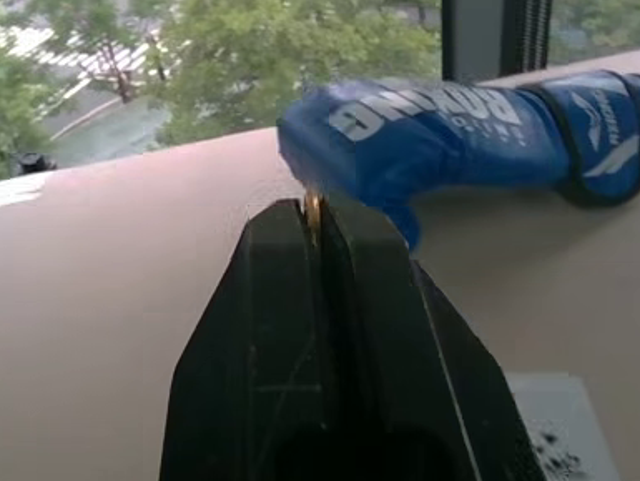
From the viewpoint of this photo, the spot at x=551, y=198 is forty-eight centimetres away.
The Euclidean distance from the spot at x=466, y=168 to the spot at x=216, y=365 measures thirty-five centimetres.
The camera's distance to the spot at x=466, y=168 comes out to forty centimetres.
